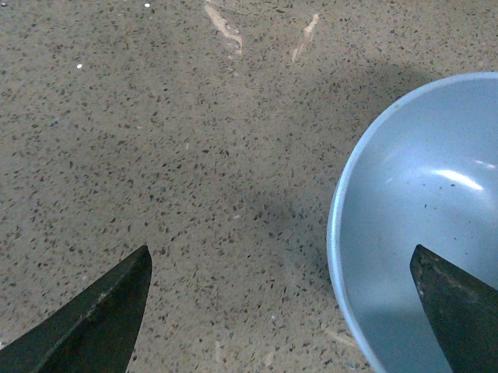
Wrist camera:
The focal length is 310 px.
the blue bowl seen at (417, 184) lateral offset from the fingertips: right 3.2 in
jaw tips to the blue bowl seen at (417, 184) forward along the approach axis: 2.7 in
